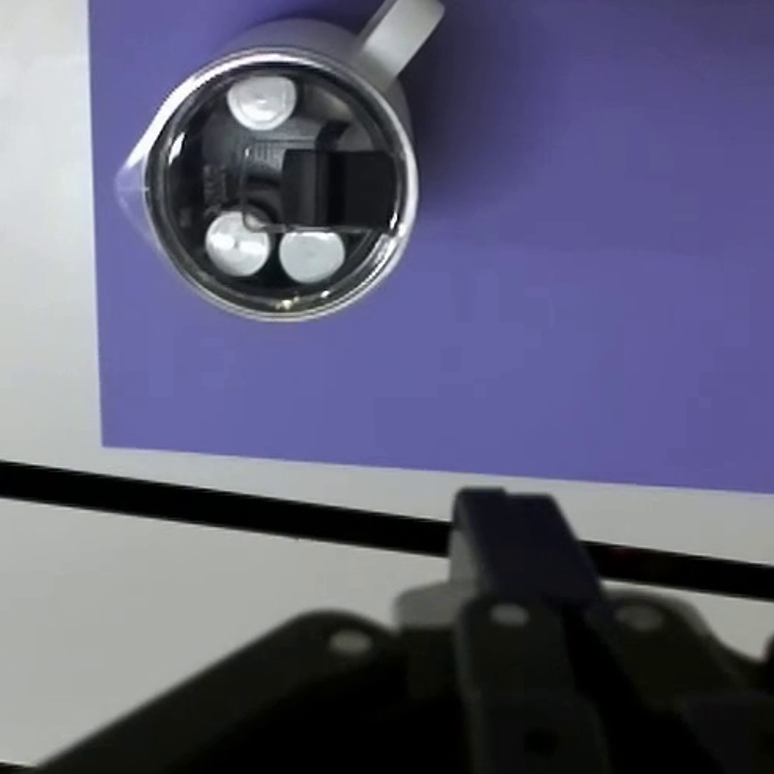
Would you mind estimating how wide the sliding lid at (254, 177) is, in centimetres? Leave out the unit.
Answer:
8
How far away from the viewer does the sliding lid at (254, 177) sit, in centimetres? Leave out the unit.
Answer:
36
